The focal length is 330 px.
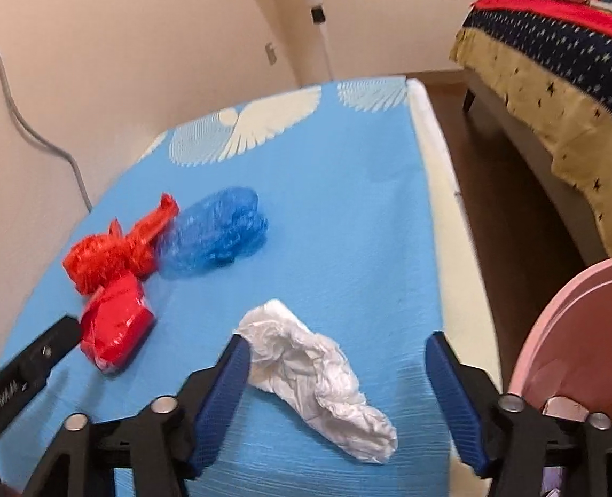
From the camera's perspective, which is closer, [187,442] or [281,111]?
[187,442]

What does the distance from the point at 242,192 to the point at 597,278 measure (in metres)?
0.28

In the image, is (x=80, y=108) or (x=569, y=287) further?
(x=80, y=108)

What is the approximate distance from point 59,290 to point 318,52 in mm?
1419

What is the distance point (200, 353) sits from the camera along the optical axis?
187 mm

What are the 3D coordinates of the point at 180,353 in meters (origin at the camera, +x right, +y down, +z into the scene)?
(-0.082, 0.066, 0.192)

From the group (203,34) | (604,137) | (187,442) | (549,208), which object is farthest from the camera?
(203,34)

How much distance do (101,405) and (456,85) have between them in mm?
1620

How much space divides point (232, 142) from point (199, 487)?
40.9cm

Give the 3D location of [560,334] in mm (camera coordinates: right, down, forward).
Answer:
(152, 51, 149)

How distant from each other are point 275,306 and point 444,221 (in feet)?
0.42

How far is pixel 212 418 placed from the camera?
7.7cm

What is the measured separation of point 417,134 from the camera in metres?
0.28

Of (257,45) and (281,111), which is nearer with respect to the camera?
(281,111)

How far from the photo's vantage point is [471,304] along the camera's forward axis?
0.15m

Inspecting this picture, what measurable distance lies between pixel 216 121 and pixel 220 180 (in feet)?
0.67

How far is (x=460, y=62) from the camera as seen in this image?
876mm

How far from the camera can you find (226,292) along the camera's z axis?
8.66 inches

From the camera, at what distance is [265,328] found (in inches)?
5.15

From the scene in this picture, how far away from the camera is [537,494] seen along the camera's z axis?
37 millimetres

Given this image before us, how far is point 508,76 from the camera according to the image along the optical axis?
534 millimetres

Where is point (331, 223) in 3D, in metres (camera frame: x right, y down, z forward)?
(0.019, -0.018, 0.237)

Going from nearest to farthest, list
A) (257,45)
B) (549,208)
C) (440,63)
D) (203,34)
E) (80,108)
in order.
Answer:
(80,108) < (549,208) < (203,34) < (257,45) < (440,63)
